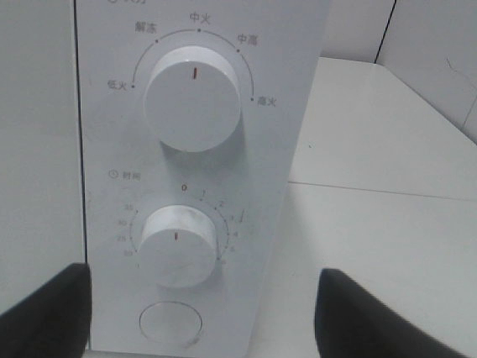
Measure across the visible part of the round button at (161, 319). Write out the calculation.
True span ≈ 3.6 cm
Endpoints: (141, 314), (199, 331)
Apparent span = √((199 − 141)² + (331 − 314)²) = 60 px
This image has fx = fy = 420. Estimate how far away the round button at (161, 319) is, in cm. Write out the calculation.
Depth = focal length × true span / apparent span = 420 × 3.6 / 60 = 25.2 cm
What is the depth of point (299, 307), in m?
0.32
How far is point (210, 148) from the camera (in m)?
0.18
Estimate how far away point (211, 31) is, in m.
0.16
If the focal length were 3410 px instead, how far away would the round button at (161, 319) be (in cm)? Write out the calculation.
Depth = focal length × true span / apparent span = 3410 × 3.6 / 60 = 204.6 cm
